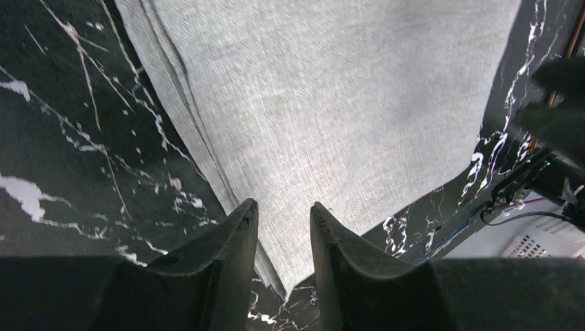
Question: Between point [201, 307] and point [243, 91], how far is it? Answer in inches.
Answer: 5.0 inches

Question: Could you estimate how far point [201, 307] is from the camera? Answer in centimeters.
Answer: 5.4 centimeters

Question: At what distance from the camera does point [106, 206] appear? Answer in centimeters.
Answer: 16.1 centimeters

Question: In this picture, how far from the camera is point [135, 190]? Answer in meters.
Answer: 0.165 meters

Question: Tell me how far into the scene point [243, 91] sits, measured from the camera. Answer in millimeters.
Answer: 161 millimeters

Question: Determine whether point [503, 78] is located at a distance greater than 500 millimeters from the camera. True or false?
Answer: False

